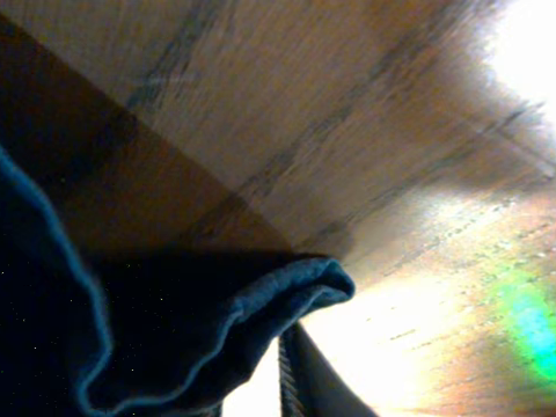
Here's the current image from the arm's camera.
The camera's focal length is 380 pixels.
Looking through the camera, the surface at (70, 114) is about 5.7 centimetres away.
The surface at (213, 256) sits 7.8 centimetres from the camera.
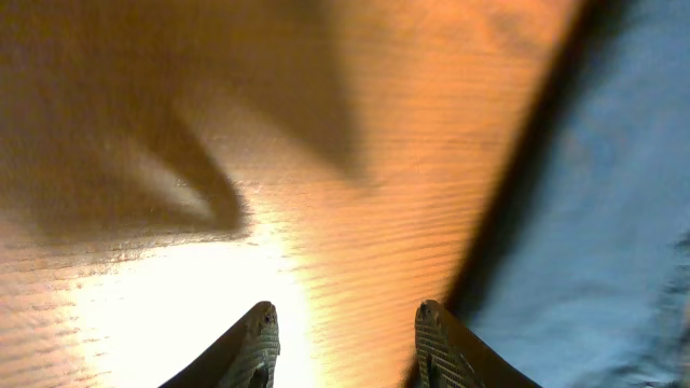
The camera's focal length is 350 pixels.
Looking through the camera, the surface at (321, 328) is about 14.5 centimetres away.
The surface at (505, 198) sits 16.7 centimetres from the camera.
